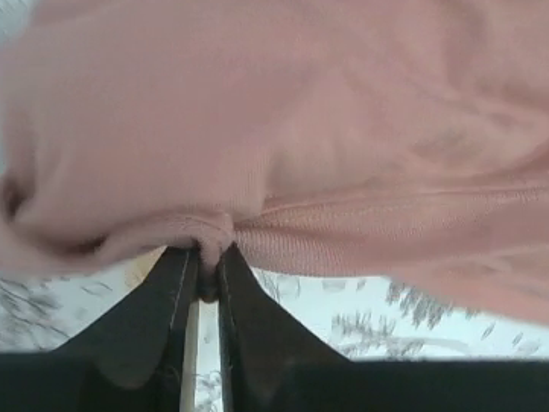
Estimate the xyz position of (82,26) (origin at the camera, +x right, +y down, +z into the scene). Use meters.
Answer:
(-0.060, -0.056, 0.179)

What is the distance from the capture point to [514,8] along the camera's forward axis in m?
0.215

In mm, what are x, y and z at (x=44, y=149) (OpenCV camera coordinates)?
(-71, -17, 178)

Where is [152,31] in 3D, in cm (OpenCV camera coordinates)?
(-3.8, -5.5, 18.3)

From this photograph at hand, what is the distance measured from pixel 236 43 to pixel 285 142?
0.116ft

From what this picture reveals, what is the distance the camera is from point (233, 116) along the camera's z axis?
0.618 feet

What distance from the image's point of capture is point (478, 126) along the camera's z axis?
220 millimetres

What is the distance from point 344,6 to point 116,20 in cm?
7.5

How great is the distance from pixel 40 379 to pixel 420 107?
0.191m

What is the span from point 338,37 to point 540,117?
0.280ft

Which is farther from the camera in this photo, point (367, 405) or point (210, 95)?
point (210, 95)

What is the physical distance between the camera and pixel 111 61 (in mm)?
180

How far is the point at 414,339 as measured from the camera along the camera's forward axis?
0.255 m

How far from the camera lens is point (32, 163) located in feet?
0.587

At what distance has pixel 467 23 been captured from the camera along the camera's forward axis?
8.32 inches

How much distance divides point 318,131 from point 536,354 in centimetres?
15.5

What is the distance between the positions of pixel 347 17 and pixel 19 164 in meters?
0.117

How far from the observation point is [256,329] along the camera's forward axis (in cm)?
8.9

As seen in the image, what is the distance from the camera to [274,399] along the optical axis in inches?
1.71

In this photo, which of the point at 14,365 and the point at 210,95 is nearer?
the point at 14,365

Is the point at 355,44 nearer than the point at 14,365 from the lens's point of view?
No

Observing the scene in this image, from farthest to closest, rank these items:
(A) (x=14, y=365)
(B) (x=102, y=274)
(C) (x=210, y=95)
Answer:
1. (B) (x=102, y=274)
2. (C) (x=210, y=95)
3. (A) (x=14, y=365)

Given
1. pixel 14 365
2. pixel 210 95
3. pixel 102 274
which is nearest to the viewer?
pixel 14 365
